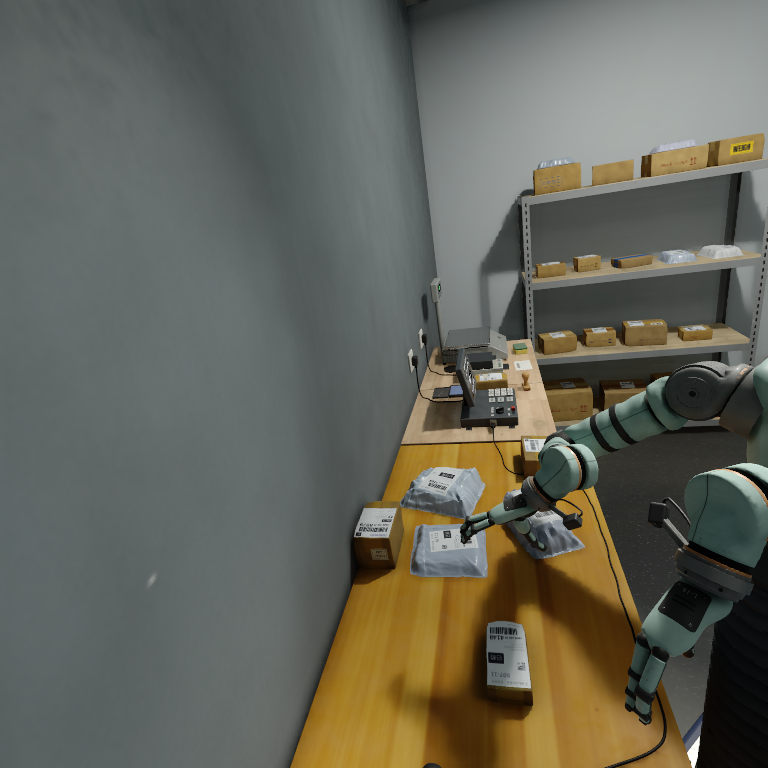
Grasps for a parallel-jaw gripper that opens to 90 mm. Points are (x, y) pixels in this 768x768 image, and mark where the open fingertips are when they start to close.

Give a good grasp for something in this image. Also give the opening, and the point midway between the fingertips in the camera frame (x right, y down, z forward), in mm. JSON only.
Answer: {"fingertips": [[482, 662], [533, 666]], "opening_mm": 90, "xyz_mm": [227, 513, 838]}

